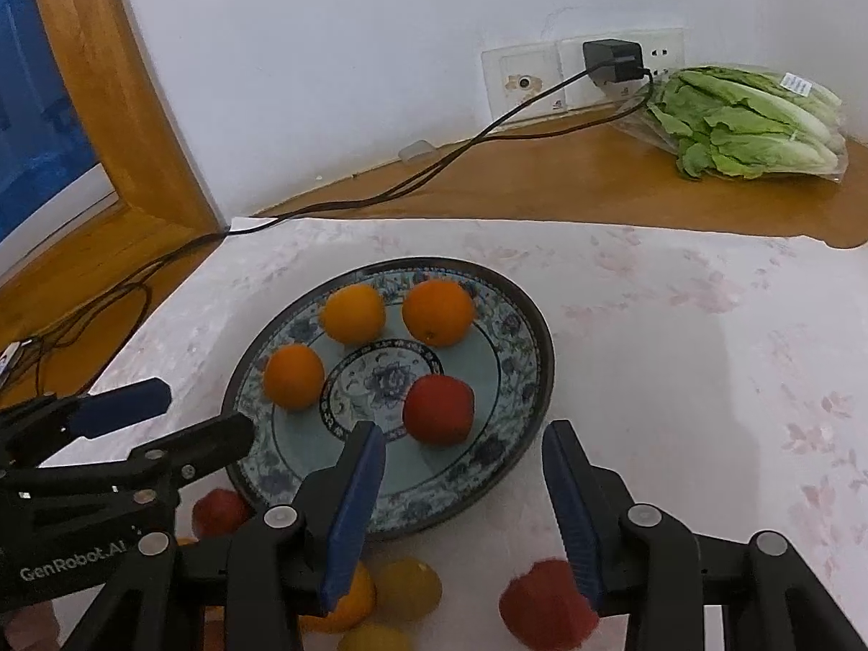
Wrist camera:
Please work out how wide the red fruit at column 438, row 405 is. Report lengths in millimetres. 29 mm
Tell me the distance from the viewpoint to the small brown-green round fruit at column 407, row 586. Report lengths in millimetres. 134 mm
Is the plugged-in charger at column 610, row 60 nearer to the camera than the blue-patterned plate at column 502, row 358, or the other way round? the blue-patterned plate
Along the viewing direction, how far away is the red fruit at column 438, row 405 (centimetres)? 17.7 cm
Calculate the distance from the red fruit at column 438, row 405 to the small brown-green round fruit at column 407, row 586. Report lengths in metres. 0.073 m
